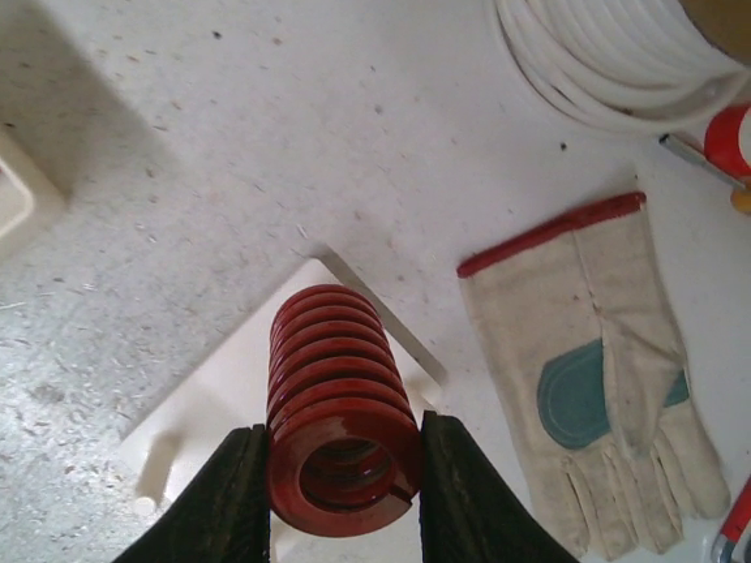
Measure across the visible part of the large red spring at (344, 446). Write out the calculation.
Physical size: about 5.8 cm
Endpoints: (344, 287), (344, 536)
Apparent size = 536 - 287 = 249 px
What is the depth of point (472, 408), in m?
0.337
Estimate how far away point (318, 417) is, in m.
0.087
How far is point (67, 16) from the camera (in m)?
0.269
